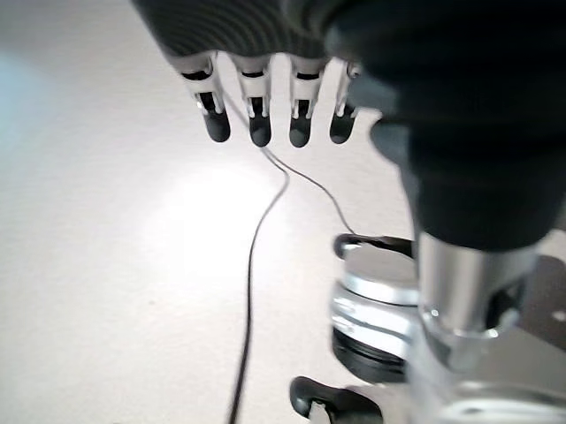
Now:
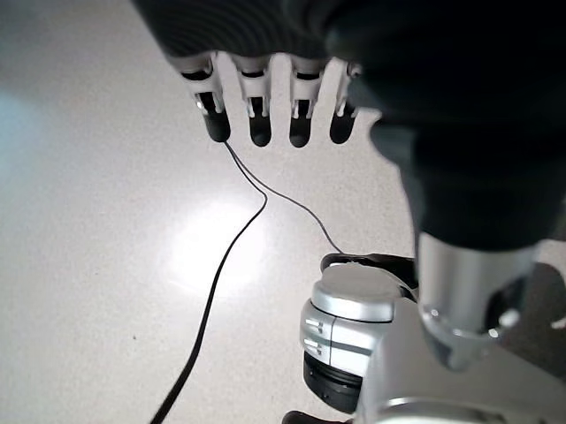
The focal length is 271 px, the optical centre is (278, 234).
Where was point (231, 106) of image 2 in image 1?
hidden
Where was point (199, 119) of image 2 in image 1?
hidden
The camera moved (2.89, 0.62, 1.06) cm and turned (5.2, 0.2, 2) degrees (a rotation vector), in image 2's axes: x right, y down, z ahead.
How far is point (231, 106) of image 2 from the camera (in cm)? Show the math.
In image 1: hidden, so can't triangulate
Estimated depth ≈ 73.9 cm
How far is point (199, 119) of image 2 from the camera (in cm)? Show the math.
In image 1: hidden, so can't triangulate
Estimated depth ≈ 71.7 cm
